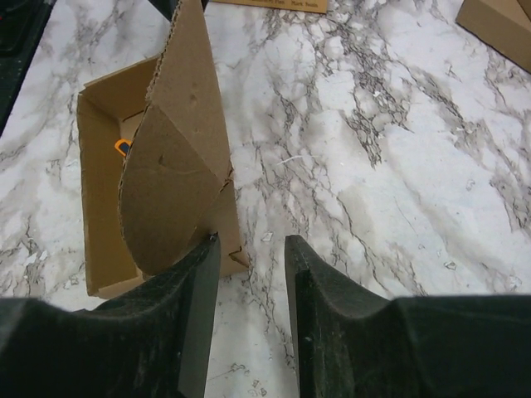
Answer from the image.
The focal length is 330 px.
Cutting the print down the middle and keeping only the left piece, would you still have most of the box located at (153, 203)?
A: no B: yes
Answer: B
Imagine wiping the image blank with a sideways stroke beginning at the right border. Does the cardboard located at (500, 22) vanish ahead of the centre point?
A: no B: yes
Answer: B
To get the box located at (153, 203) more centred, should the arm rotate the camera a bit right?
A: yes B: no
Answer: B
